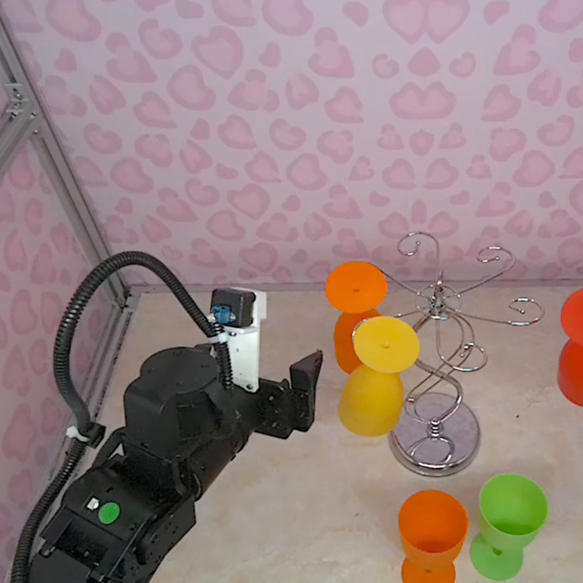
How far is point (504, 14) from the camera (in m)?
0.886
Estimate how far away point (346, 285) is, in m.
0.774
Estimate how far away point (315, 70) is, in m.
0.945
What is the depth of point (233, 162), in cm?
105.8
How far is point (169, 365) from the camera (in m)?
0.476
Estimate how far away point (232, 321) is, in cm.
54.2
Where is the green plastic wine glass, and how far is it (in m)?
(514, 508), 0.824 m
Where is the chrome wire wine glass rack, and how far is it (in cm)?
(436, 431), 99.5 cm
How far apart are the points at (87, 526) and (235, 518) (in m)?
0.506
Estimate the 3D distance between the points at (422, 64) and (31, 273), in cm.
68.9
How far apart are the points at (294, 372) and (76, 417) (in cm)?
18.8
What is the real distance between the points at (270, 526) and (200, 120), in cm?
64.0
